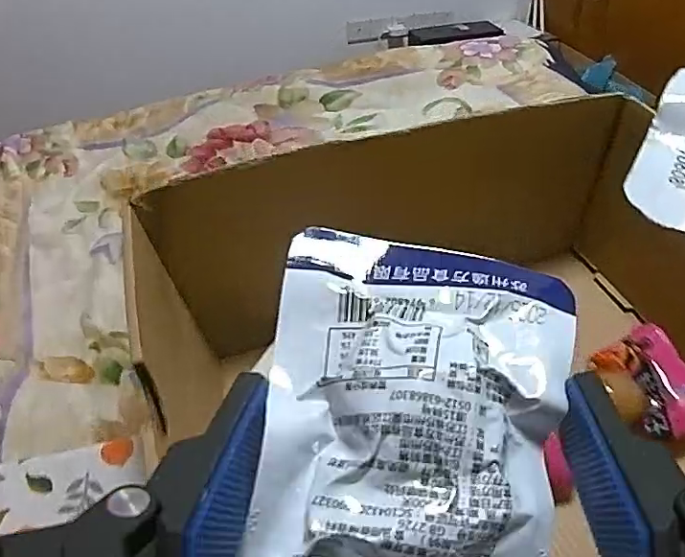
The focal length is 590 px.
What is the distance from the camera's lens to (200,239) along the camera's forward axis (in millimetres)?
300

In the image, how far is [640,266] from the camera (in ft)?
1.121

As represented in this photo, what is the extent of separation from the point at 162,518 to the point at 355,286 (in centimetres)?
6.2

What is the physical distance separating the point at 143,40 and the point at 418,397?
6.456ft

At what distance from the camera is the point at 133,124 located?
1164mm

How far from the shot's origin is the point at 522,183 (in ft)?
1.142

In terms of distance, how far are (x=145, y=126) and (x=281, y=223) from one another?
97.3cm

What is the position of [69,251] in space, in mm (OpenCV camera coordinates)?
(-438, -35, 870)

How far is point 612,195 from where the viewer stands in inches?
13.97

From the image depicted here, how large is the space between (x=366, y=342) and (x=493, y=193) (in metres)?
0.252

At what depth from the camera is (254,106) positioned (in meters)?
1.185

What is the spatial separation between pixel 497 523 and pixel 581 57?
2.106m

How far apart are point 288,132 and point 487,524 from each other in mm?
1069

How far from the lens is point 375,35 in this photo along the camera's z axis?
2.023 meters

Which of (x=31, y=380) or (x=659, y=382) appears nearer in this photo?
(x=659, y=382)

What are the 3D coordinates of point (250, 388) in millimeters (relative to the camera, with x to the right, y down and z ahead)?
(-19, 22, 115)

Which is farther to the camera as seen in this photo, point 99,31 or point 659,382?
point 99,31

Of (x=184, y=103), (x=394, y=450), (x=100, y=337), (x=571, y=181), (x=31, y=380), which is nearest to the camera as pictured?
(x=394, y=450)

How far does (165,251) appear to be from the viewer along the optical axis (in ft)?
0.976

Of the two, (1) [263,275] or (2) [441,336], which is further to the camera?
(1) [263,275]

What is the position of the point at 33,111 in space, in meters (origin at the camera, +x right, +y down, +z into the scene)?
(-1.092, -0.545, 1.784)

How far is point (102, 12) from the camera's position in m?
1.658

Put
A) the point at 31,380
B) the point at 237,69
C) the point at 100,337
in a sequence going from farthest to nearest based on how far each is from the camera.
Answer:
the point at 237,69
the point at 100,337
the point at 31,380
